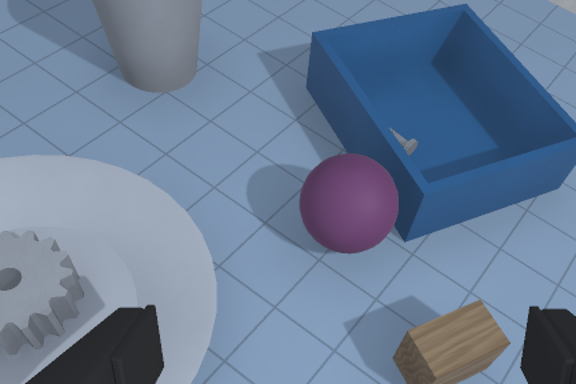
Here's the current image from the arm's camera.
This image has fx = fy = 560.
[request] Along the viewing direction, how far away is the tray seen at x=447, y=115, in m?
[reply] Approx. 0.411 m.
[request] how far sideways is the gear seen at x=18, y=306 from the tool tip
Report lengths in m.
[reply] 0.151 m to the left.
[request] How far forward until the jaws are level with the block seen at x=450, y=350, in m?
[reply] Approx. 0.131 m.
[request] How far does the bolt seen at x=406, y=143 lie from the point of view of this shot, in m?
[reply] Approx. 0.379 m.
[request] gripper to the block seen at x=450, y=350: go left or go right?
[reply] Right.
